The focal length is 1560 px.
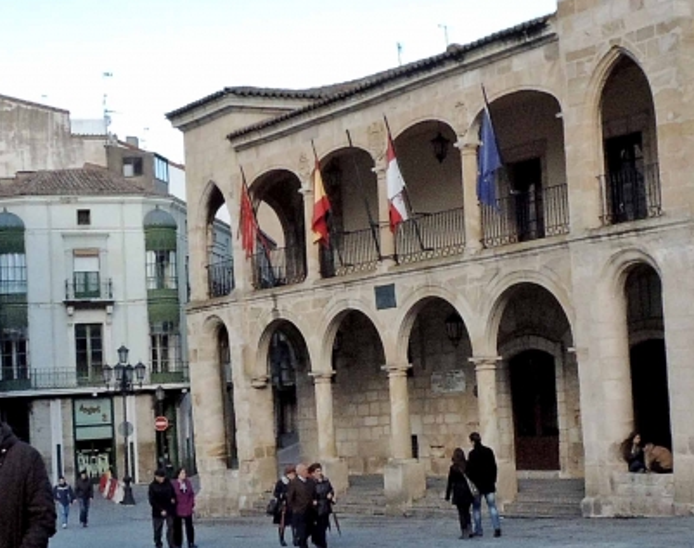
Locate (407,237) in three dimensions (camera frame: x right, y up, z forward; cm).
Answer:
(129, 78, 3421)

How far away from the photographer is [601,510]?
1020 inches

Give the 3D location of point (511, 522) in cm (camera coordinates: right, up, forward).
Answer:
(274, -420, 2665)

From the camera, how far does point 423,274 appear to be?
30.8 metres

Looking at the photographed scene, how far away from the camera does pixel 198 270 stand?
125 feet

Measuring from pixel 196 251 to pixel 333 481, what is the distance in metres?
7.45

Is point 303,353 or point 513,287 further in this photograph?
point 303,353

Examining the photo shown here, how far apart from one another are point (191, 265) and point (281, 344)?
10282mm

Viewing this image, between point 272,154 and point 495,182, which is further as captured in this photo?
point 272,154

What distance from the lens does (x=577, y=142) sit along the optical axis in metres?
26.8

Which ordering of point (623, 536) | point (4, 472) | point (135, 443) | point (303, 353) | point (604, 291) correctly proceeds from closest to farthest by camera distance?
point (4, 472), point (623, 536), point (604, 291), point (303, 353), point (135, 443)

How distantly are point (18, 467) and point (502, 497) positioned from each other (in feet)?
75.6

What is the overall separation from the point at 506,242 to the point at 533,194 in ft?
6.62

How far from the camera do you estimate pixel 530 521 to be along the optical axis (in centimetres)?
2664

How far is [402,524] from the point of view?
1117 inches

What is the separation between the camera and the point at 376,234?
33910 mm

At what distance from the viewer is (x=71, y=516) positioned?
43424 mm

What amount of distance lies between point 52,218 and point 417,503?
98.8 feet

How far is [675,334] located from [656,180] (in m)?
4.37

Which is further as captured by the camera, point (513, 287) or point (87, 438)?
point (87, 438)

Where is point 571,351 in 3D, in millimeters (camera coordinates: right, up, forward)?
(4349, -1529, 31097)

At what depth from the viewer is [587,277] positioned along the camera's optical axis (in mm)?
26501

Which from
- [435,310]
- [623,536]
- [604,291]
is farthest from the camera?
[435,310]
